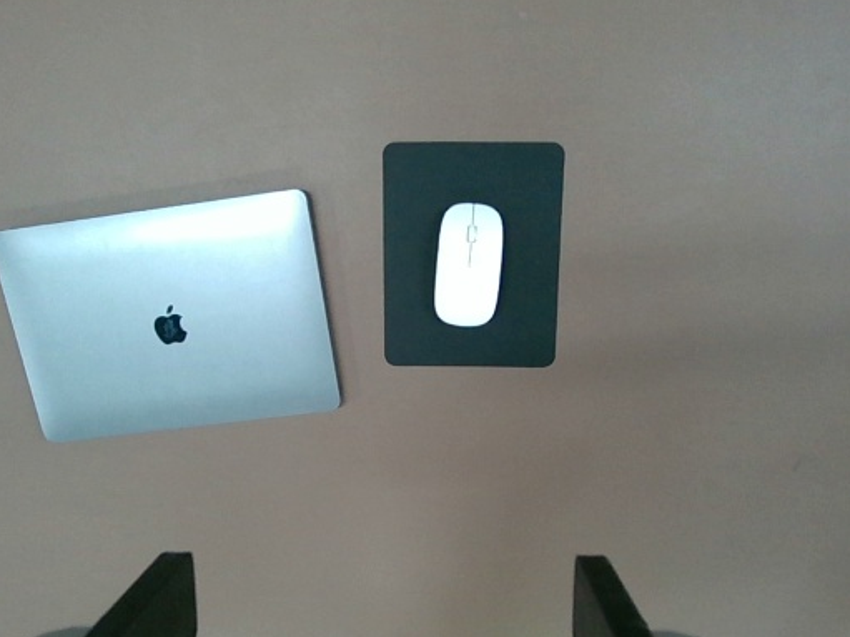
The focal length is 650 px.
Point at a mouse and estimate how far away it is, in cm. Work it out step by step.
Pixel: (473, 228)
Edges: (463, 327), (473, 204)
Apparent size = √((473 − 463)² + (327 − 204)²) = 123 px
True size ≈ 11.2 cm
Depth = focal length × true size / apparent size = 650 × 11.2 / 123 = 59.2 cm
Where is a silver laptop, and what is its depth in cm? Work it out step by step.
Pixel: (173, 316)
Edges: (19, 341), (322, 298)
Apparent size = √((322 − 19)² + (341 − 298)²) = 306 px
True size ≈ 30.3 cm
Depth = focal length × true size / apparent size = 650 × 30.3 / 306 = 64.4 cm
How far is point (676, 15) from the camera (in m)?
0.556
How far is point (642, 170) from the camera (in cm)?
58.5
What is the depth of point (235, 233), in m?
0.595
